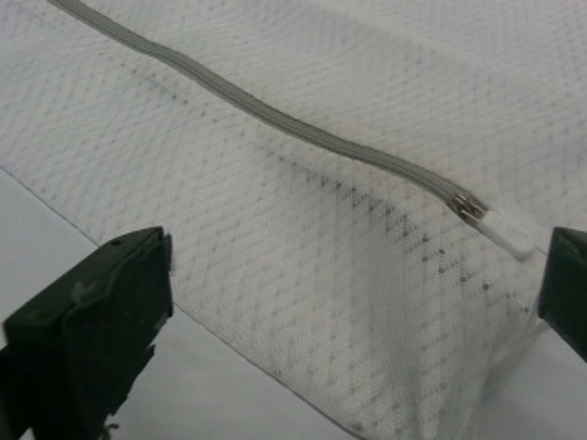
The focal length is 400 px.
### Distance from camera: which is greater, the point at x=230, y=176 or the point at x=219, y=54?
The point at x=219, y=54

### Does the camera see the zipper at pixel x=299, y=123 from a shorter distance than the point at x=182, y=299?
No

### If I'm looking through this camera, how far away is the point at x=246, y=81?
20.4 centimeters

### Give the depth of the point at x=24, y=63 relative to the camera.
22.1 centimeters

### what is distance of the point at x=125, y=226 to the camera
16.8 centimeters

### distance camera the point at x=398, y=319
13.7 centimeters

